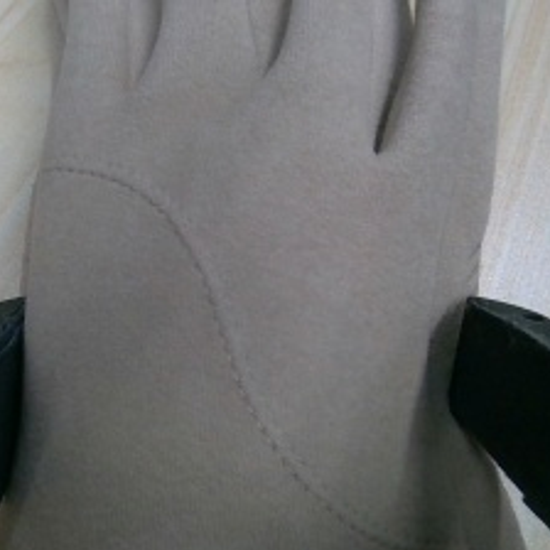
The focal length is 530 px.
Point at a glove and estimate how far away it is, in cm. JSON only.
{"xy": [246, 457], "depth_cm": 8.1}
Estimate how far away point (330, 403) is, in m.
0.085
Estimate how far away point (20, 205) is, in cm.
11.9
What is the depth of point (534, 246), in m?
0.121
